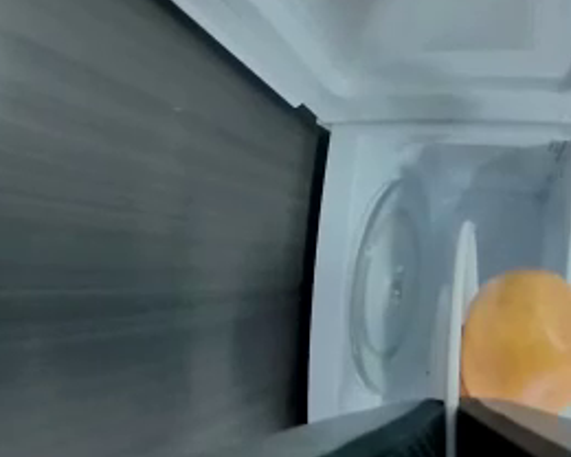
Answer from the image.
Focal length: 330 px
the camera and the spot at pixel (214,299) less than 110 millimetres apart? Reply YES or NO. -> NO
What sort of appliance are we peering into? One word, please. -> Microwave
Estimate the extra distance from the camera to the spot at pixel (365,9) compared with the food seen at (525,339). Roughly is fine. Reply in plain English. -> Around 54 millimetres deeper.
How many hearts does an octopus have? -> An octopus has three hearts.
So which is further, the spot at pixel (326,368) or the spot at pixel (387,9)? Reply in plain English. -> The spot at pixel (326,368) is deeper.
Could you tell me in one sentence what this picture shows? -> A gripper is holding a white plate edge-on beside a round orange object at an open white microwave with a glass turntable inside.
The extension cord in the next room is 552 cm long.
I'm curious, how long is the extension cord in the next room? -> 552 cm
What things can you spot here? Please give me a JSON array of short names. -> ["microwave", "glass turntable", "round orange object", "white plate seen edge-on", "black gripper fingers", "grey streaked surface"]
